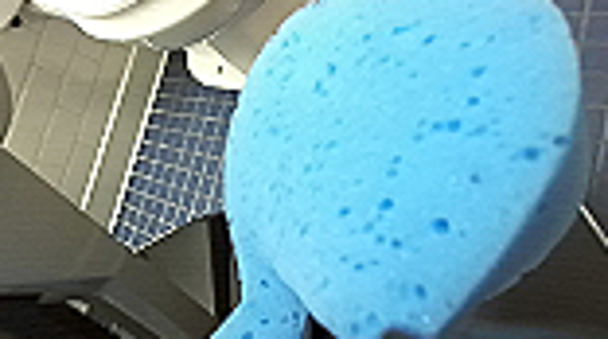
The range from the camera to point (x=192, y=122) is 93.0 centimetres.
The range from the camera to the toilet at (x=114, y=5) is 43.5 centimetres.
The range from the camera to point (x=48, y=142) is 81.2 centimetres.
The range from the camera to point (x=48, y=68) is 79.2 centimetres.
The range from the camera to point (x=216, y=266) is 50.9 centimetres.
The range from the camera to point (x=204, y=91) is 93.8 centimetres.
